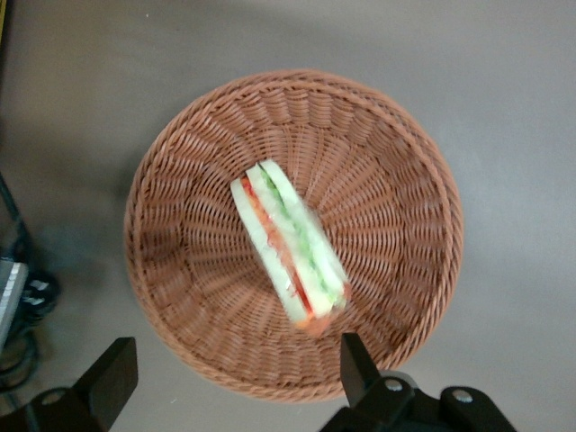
Find the sandwich and give the pixel. Write not visible for anything that's not in the picture. (288, 246)
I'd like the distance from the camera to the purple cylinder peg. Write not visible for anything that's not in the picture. not visible
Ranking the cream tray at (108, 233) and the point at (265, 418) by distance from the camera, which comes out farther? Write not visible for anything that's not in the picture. not visible
In this picture, how far from the camera is the point at (445, 154)? Roughly 34.1 centimetres.
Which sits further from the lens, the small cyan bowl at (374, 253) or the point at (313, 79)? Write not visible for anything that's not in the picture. not visible
How far is the point at (201, 50) from where the picture was taken? Roughly 33.0 centimetres.
Give a pixel on the basket, and its distance along the optical axis in centimetres. Write not visible for anything that's not in the picture. (180, 180), 32.8 centimetres
